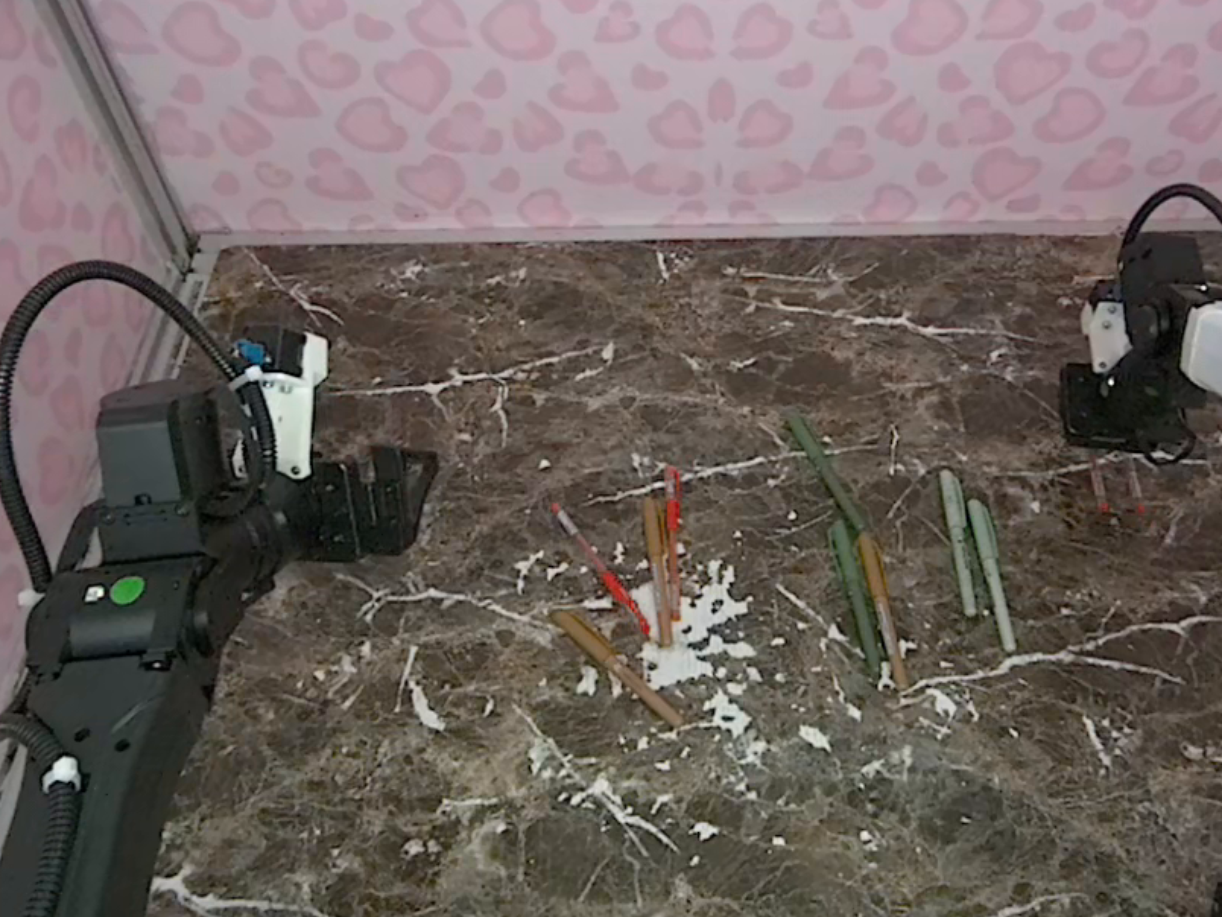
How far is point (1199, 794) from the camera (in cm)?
85.6
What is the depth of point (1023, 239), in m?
1.228
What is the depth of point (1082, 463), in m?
1.046
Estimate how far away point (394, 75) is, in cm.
111.0
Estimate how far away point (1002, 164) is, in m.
1.206
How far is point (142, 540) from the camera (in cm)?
57.9
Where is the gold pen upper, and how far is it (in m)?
(655, 516), 1.002 m
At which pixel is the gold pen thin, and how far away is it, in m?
(871, 546), 0.984 m
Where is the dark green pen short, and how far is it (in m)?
(845, 554), 0.977 m
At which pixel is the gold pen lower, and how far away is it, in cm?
(567, 618), 94.4 cm
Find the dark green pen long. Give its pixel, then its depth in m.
(792, 415), 1.071 m
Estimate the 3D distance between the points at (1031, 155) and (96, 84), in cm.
93.5
